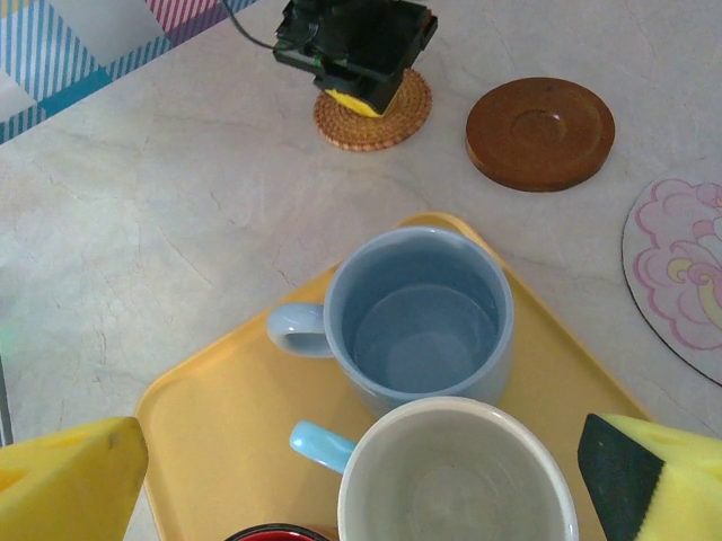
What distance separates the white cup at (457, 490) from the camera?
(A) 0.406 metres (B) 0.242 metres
B
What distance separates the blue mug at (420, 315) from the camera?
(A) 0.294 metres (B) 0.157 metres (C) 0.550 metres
A
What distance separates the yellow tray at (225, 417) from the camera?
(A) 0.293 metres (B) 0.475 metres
A
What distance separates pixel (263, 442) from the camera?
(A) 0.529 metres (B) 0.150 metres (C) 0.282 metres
C
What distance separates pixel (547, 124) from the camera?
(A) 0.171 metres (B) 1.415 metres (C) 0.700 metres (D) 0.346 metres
D
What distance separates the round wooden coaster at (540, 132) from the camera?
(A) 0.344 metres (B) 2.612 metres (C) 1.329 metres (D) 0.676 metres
A
